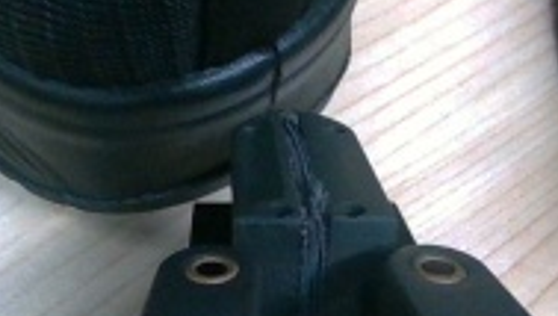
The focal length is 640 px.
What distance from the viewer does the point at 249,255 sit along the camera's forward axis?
0.08 m

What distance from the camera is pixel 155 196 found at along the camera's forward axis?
0.10 metres

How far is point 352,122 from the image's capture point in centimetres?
14.8

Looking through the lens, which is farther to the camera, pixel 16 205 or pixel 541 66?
pixel 541 66

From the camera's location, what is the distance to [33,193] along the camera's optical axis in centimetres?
12.9

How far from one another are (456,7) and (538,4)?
0.02 m

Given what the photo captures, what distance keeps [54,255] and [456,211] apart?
0.284ft

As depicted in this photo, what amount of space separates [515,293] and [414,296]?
8.1 cm

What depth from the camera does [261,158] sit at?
8.9cm

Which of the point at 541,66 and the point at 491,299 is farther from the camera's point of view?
the point at 541,66

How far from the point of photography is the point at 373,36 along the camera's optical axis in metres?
0.16

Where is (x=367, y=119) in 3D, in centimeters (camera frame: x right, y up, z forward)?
(2.0, 0.9, 14.8)

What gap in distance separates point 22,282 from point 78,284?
0.01 meters

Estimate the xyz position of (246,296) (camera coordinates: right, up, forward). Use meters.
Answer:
(-0.004, -0.015, 0.070)

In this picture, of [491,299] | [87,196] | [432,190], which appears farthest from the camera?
[432,190]

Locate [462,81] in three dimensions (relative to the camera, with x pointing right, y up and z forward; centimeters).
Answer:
(4.3, 1.8, 15.6)

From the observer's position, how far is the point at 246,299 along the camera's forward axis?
6.9 centimetres

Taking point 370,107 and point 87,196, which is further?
point 370,107

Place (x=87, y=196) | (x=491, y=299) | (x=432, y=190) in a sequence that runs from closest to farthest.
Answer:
(x=491, y=299), (x=87, y=196), (x=432, y=190)

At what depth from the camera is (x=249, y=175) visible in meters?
0.09

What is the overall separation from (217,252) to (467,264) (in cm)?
3.0

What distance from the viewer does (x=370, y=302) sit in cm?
8.1

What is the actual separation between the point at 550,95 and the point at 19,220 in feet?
0.41
